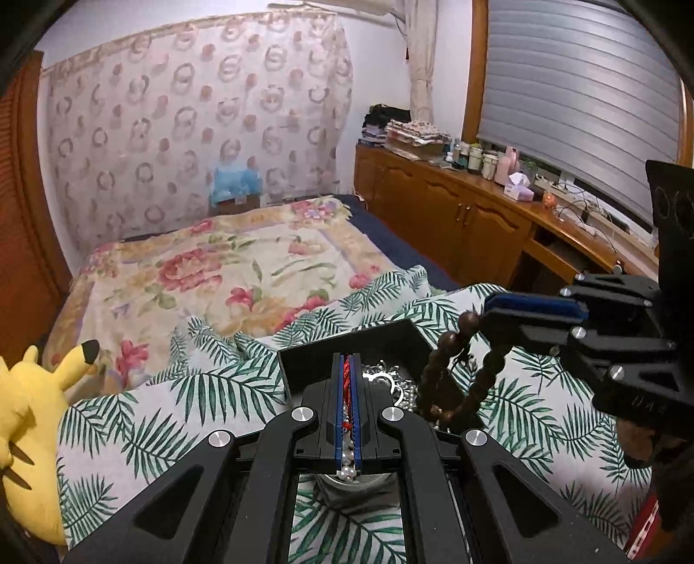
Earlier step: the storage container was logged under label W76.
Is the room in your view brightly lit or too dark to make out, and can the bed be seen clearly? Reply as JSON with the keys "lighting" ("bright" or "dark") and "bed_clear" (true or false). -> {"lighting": "bright", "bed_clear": true}
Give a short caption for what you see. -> Robot grippers sorting beaded jewelry on a bed
Is the wooden cabinet at (477, 216) more remote from the camera than the palm-leaf cloth at (195, 390)? Write 1 for yes and 0 for no. -> 1
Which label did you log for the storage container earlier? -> The storage container was logged under label W76.
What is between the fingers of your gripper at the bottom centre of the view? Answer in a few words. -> A red strand with silvery beads
